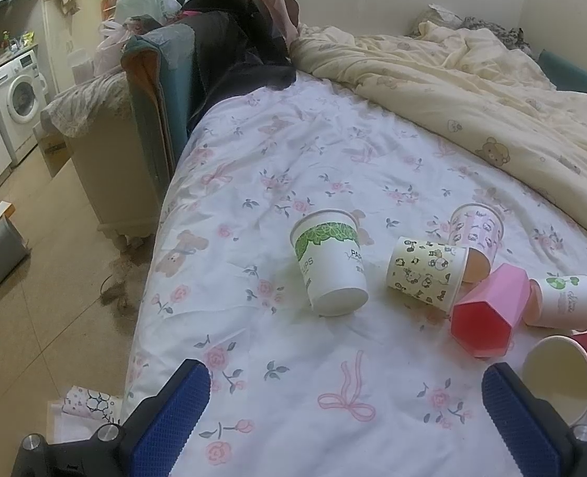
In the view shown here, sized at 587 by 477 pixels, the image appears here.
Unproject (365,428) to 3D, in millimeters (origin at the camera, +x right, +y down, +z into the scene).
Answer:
(53, 150, 219)

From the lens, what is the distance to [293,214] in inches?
15.91

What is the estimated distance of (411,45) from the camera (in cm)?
105.9

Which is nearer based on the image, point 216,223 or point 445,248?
point 445,248

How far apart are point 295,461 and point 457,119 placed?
0.615 metres

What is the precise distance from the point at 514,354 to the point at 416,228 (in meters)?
0.205

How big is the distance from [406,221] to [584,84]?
1288 mm

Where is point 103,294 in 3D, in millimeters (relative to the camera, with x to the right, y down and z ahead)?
(-633, 160, 920)

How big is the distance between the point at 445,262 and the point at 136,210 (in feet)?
2.828

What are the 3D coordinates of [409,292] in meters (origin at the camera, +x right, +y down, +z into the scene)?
(0.112, 0.052, 0.298)

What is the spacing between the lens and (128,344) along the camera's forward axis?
79.8cm

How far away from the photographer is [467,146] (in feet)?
1.771

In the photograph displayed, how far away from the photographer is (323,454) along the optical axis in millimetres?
203

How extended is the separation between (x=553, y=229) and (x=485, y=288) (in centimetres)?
25.3

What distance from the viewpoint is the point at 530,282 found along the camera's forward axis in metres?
0.277

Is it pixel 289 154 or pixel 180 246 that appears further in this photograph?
pixel 289 154

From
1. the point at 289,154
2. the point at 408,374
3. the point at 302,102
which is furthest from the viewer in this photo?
the point at 302,102

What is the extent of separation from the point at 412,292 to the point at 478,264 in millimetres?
83

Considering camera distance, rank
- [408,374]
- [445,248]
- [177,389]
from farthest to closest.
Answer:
[445,248] → [408,374] → [177,389]

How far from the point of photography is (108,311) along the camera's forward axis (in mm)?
874

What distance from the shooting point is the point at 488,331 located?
24.3cm

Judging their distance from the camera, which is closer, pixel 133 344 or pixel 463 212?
pixel 133 344

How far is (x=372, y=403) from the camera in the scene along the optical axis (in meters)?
0.235
